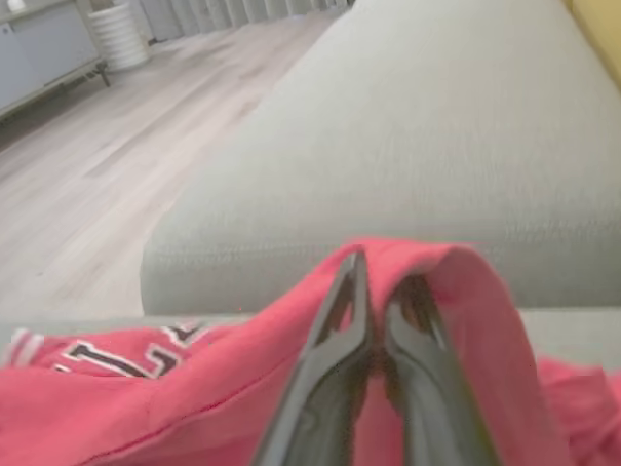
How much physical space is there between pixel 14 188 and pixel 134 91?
1.033m

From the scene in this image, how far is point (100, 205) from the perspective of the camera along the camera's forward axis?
161.2 cm

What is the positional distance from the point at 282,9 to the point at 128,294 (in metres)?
3.038

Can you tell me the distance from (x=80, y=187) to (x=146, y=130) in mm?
463

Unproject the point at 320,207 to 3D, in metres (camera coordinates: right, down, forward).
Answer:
(0.011, -0.025, 0.505)

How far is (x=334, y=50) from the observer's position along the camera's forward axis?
37.96 inches

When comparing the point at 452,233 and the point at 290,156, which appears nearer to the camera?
the point at 452,233

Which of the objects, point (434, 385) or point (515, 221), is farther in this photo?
point (515, 221)

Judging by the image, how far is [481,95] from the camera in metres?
0.596

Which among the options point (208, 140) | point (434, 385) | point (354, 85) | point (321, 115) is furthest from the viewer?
point (208, 140)

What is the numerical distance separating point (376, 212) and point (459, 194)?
3.13 inches

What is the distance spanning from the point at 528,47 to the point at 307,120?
36.0 centimetres

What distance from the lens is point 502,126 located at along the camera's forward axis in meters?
0.521

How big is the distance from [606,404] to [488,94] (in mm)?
473

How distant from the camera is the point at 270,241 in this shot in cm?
50.8

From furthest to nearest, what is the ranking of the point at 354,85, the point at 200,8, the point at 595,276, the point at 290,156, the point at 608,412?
the point at 200,8, the point at 354,85, the point at 290,156, the point at 595,276, the point at 608,412

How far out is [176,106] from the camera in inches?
92.02

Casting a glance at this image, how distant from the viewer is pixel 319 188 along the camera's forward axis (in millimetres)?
524

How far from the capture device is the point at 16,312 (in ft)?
4.007

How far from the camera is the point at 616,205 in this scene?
40.5cm

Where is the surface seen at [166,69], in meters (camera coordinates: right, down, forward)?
(-0.852, -0.982, 3.130)

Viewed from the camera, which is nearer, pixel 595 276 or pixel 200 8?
pixel 595 276

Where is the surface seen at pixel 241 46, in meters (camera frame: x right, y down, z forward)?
(-0.413, -1.133, 3.125)
